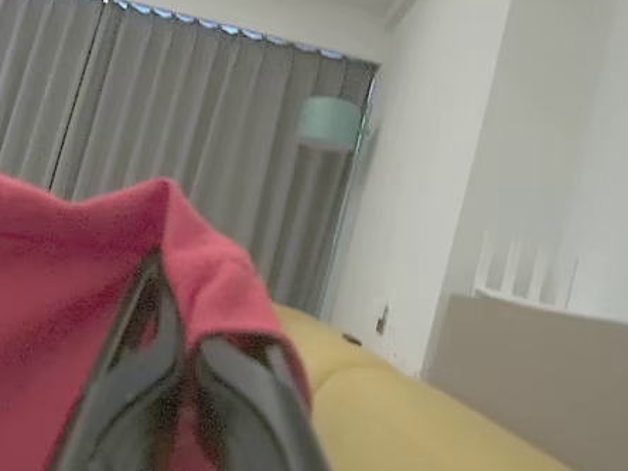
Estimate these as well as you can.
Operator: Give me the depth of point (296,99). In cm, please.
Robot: approximately 384.3 centimetres
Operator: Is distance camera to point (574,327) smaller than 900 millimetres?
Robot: no
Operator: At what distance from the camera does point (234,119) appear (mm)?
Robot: approximately 3793 millimetres
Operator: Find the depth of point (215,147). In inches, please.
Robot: approximately 148.8 inches
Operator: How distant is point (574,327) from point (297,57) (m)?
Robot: approximately 2.893 metres
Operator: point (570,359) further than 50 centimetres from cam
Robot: yes
